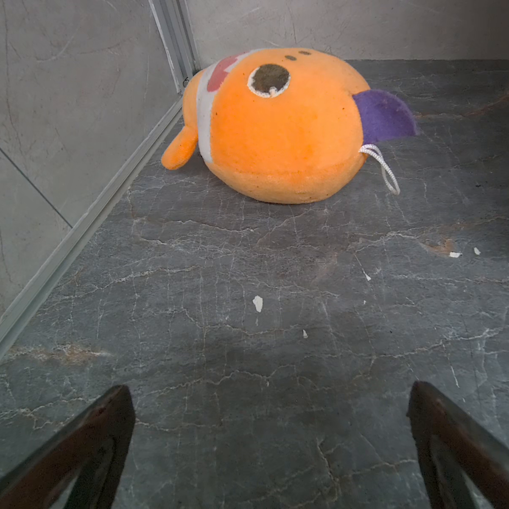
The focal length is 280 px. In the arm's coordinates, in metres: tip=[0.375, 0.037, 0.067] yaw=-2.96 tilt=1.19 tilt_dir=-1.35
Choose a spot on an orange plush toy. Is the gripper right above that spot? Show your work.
Orange plush toy: pixel (276, 127)
Where the gripper would land: (281, 436)
Error right in the picture ≈ 0.007 m
Error up in the picture ≈ 0.120 m
Picture right, in the arm's axes = (cos(yaw), sin(yaw)) = (cos(-2.96), sin(-2.96)) = (-0.984, -0.181)
Picture up, in the arm's axes = (-sin(yaw), cos(yaw)) = (0.181, -0.984)
Move = error right * picture right + error up * picture up = 0.007 * (-0.984, -0.181) + 0.120 * (0.181, -0.984) = (0.015, -0.119) m
Target = tip + move = (0.375, 0.037) + (0.015, -0.119) = (0.390, -0.082) m
Length of the move = sqrt(0.015^2 + (-0.119)^2) = 0.120 m
Lined up (within 0.02 m)? 0.120 >= 0.02, so no
